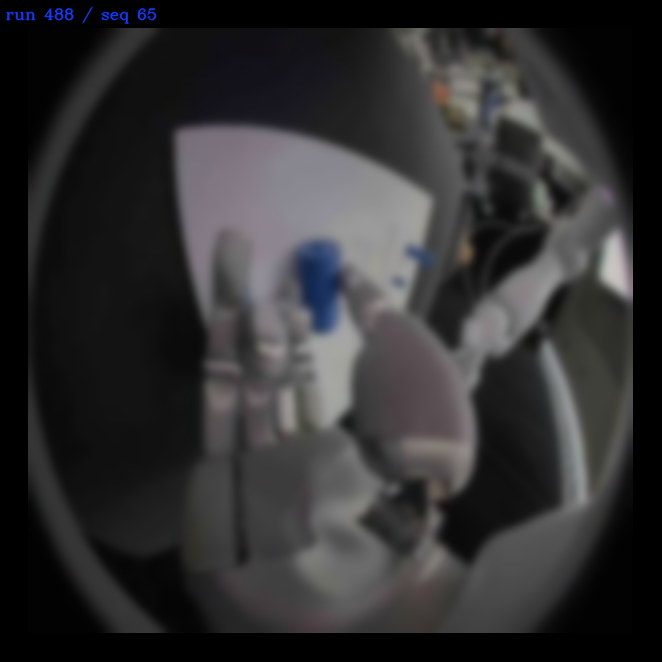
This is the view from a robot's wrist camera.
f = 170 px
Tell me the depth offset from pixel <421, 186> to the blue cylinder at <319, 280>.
about -9.3 centimeters

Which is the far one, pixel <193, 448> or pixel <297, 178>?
pixel <193, 448>

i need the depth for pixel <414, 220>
about 23.4 centimeters

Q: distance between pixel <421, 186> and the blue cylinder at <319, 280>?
about 24.8 centimeters

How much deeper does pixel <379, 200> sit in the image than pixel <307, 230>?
about 3.7 centimeters

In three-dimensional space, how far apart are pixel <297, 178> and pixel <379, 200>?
about 10.3 centimeters

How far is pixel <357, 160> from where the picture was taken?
about 12.2 centimeters

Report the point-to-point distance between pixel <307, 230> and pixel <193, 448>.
about 20.6 centimeters

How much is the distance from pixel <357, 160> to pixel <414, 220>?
about 16.2 centimeters

